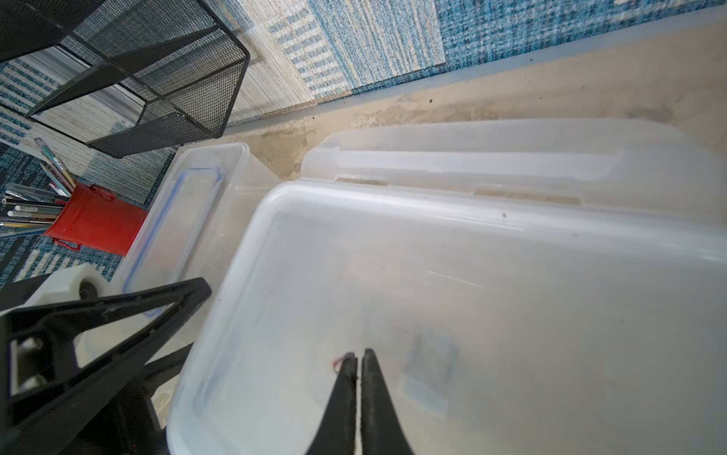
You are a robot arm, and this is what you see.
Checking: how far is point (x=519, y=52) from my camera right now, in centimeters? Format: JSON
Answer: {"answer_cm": 28.2}
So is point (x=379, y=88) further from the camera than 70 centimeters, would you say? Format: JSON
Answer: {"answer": false}
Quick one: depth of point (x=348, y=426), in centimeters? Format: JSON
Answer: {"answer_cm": 6.4}
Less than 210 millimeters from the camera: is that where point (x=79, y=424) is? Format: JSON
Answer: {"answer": true}
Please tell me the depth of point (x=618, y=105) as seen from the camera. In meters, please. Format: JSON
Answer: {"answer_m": 0.197}
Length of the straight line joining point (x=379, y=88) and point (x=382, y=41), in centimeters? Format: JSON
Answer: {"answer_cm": 6.0}
